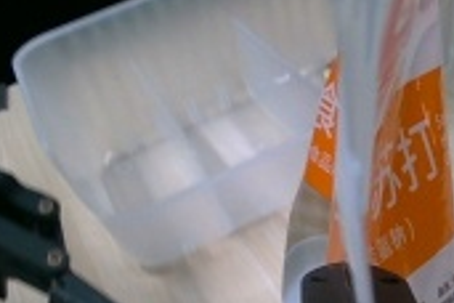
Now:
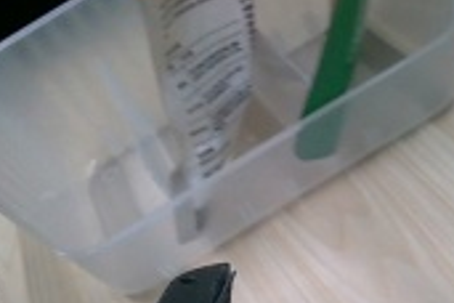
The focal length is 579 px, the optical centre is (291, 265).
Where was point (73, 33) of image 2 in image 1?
[112, 35]
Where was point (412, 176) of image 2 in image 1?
hidden
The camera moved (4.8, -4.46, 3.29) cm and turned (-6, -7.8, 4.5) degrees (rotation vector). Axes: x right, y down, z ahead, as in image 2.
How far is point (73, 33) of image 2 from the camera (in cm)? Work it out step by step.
In image 1: (112, 35)
Lens distortion: small
Without the rotation = (112, 35) rotated by (6, 7.8, -4.5) degrees = (169, -17)
Parallax in x = 169 - 73 = 96 px
Pixels from centre = 169 - 291 = -122 px
Depth = (focal length · move right - pixels from centre · move ahead) / parallax = (579 · 4.8 - (-122) · 3.29) / 96 = (2779.2 - (-401.38)) / 96 = 3180.58 / 96 = 33.1 cm
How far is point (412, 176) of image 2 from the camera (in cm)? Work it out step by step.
In image 1: hidden, so can't triangulate
Depth by eye ≈ 29.3 cm
